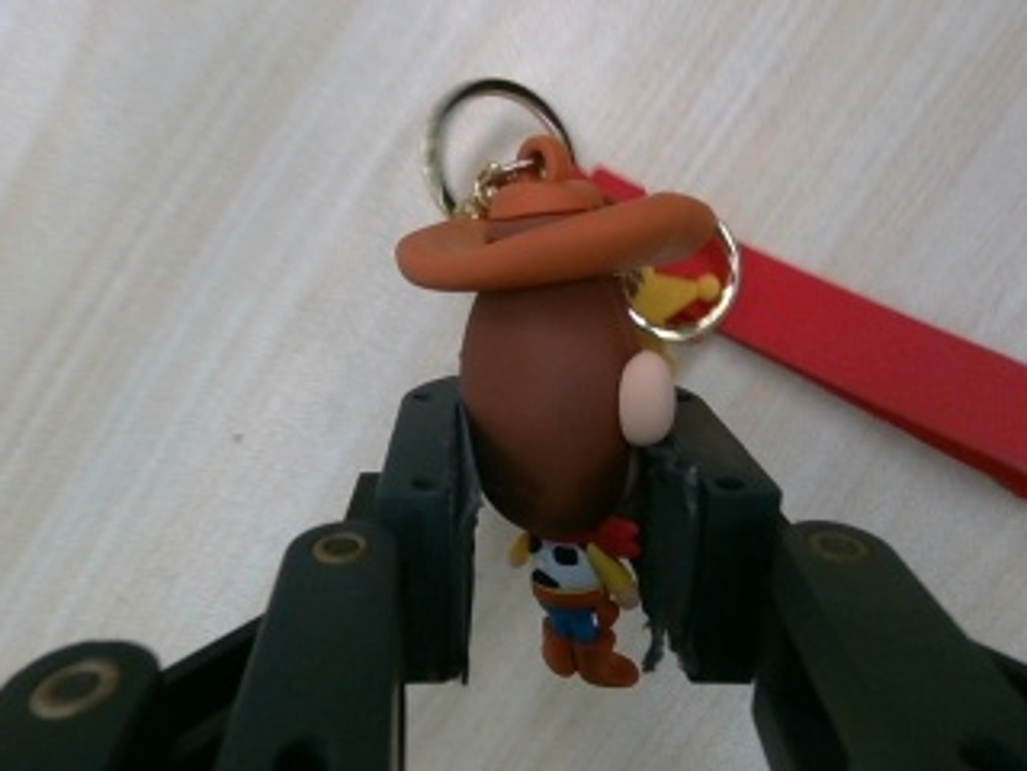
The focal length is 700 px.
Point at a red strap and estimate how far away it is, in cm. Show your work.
Location: (919, 377)
Edges: (900, 428), (945, 332)
Size in pixels = √((945 − 900)² + (428 − 332)²) = 106 px
Physical size ≈ 1.8 cm
Distance from the camera = focal length × physical size / size in pixels = 700 × 1.8 / 106 = 11.9 cm
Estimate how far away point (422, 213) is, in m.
0.135
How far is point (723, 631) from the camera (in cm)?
7.6
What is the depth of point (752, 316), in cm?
12.3
